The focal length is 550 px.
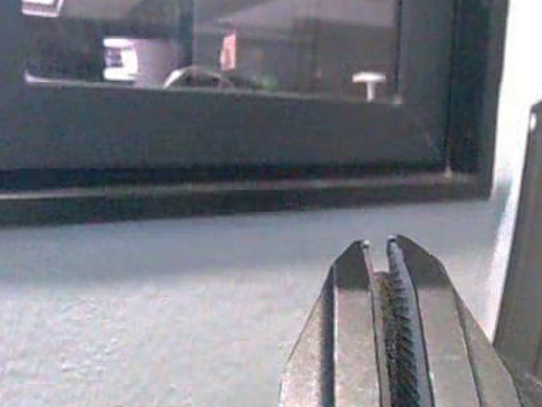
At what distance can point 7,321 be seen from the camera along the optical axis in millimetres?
405

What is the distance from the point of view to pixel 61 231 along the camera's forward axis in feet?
1.333

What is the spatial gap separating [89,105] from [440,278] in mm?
373

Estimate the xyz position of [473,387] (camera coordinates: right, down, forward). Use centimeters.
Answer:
(2.6, 2.4, 6.9)

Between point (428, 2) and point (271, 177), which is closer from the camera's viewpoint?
point (271, 177)

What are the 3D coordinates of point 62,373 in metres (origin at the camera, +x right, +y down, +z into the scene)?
(-0.155, 0.128, 0.428)

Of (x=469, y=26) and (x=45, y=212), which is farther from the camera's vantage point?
(x=469, y=26)

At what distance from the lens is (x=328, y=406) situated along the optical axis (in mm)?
68

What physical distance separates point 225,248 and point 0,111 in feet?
0.631

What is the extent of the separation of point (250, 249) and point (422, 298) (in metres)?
0.387

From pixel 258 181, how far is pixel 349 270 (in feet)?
1.205

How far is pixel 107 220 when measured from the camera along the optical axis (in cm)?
41.0

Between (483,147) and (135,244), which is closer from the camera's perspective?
(135,244)

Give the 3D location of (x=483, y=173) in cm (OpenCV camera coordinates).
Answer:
(21.9, -3.1, 54.4)

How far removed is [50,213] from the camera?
0.394 m

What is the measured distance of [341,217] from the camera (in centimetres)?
49.6

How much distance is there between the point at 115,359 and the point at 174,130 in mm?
186

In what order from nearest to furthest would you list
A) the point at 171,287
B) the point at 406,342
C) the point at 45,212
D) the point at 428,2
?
the point at 406,342, the point at 45,212, the point at 171,287, the point at 428,2

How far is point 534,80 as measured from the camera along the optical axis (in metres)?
0.541

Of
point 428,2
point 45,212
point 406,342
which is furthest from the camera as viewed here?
point 428,2

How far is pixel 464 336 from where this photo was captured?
77 mm

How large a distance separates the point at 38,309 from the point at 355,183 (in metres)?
0.271

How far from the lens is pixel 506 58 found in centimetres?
55.6
